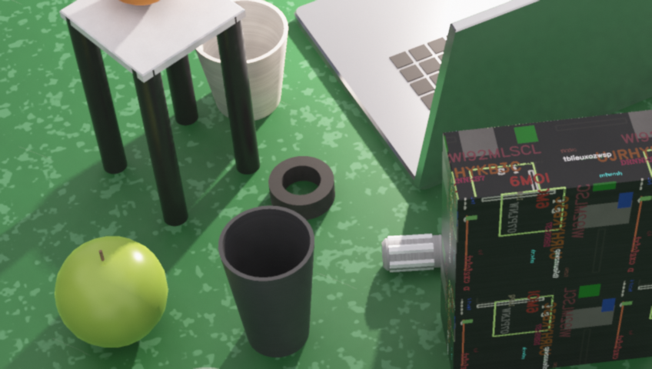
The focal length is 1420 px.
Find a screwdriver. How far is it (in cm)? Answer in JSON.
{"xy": [411, 252], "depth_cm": 109.3}
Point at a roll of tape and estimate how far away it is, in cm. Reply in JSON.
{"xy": [301, 173], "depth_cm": 117.2}
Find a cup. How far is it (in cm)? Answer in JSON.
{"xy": [268, 255], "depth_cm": 105.2}
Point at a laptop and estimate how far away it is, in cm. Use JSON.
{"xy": [478, 65], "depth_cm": 102.1}
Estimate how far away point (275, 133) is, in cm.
121.7
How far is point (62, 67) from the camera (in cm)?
128.5
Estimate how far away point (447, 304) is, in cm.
102.4
